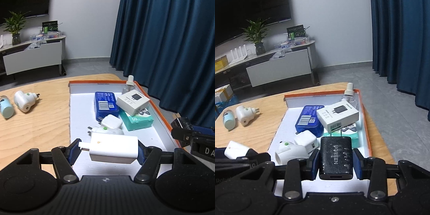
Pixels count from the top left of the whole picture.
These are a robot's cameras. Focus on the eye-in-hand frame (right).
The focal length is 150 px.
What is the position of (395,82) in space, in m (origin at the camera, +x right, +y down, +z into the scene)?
(0.708, -0.258, 1.295)

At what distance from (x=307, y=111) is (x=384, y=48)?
129.1 cm

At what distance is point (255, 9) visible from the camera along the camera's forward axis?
3.861 feet

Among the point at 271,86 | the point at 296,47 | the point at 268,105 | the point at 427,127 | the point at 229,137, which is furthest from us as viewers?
the point at 271,86

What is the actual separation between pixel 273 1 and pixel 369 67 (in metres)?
1.396

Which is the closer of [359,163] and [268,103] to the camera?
[359,163]

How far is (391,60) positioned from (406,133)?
756mm

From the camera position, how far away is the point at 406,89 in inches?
43.86

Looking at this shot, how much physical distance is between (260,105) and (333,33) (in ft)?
4.494

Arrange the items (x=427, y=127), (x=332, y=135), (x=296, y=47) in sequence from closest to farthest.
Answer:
(x=332, y=135)
(x=427, y=127)
(x=296, y=47)

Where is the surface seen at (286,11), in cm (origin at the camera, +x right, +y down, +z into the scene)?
(-40.1, -100.9, 126.8)

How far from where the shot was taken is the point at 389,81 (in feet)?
4.319

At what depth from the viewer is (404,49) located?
94.7 cm

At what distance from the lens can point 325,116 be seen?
0.293 meters

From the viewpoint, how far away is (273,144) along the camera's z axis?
1.078 feet

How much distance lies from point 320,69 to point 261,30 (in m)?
0.855

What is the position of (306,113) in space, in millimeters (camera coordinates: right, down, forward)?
(-38, 15, 354)

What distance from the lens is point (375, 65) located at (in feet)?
5.089

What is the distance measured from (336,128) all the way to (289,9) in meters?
1.498

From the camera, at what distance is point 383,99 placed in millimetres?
1104

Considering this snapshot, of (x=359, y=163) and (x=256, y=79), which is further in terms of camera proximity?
(x=256, y=79)

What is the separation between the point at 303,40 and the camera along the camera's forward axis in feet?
4.305

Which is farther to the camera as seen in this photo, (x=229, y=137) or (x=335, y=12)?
(x=335, y=12)
